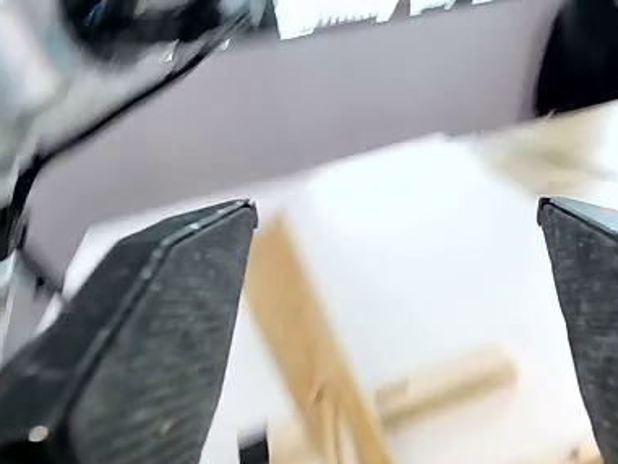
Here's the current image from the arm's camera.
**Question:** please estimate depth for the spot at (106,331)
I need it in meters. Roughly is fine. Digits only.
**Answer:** 0.06

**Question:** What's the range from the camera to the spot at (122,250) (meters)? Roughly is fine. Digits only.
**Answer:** 0.08

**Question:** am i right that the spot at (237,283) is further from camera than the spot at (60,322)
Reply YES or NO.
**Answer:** YES.

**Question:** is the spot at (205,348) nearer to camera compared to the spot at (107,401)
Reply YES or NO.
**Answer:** NO.

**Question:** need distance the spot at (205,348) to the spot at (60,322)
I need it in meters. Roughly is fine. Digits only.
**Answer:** 0.02

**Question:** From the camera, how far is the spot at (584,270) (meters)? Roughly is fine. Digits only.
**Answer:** 0.07

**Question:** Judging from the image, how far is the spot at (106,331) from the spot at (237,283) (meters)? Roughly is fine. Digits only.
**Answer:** 0.04

